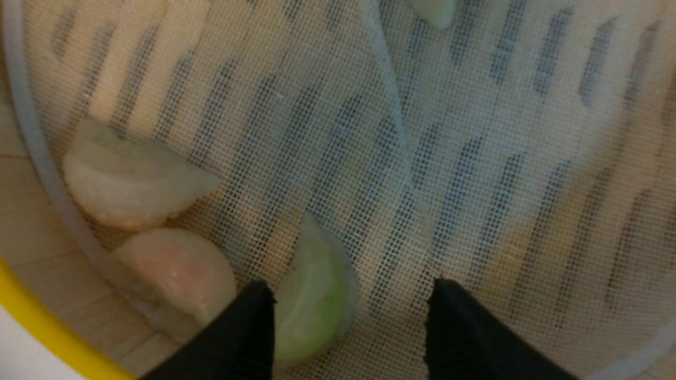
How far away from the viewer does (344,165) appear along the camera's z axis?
0.141m

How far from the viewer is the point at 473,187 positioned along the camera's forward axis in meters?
0.139

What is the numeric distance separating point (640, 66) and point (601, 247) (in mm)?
53

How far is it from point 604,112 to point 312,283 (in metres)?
0.097

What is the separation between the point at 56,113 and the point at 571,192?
154 millimetres

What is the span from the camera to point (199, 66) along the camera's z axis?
14.2 cm

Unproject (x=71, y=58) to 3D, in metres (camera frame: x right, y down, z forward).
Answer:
(-0.080, -0.041, 0.142)

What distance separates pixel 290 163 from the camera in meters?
0.142

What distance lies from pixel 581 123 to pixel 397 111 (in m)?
0.053

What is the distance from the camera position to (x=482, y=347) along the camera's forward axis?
3.23 inches

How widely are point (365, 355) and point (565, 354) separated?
56 mm

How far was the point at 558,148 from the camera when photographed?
139 mm

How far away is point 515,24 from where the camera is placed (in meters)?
0.139

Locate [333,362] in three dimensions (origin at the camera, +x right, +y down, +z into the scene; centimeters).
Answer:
(-0.2, 4.9, 13.9)

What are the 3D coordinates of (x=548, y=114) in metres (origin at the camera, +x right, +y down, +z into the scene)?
(0.060, -0.023, 0.139)

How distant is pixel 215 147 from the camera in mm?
142

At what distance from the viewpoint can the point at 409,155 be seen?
0.458ft

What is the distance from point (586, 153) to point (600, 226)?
21mm
